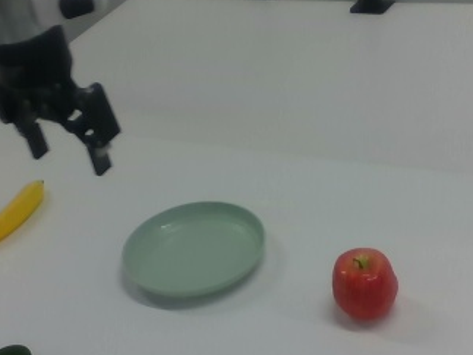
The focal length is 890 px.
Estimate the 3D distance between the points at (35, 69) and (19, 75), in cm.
1.7
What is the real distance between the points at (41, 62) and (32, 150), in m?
0.147
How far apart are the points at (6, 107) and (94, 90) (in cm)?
13.2
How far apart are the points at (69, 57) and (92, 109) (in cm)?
5.8
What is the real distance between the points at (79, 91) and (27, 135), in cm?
11.8
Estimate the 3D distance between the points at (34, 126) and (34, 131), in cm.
0.5
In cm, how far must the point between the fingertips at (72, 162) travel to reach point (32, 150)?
4.7
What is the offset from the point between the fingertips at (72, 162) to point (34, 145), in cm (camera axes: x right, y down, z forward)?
-4.3, -1.8, 1.1
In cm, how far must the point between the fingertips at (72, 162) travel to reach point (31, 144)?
5.0
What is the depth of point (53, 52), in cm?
85.0
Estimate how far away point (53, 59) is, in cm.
85.2
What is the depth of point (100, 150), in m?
0.903
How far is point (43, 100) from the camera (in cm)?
88.5
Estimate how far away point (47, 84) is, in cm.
85.8
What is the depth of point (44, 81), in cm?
85.6
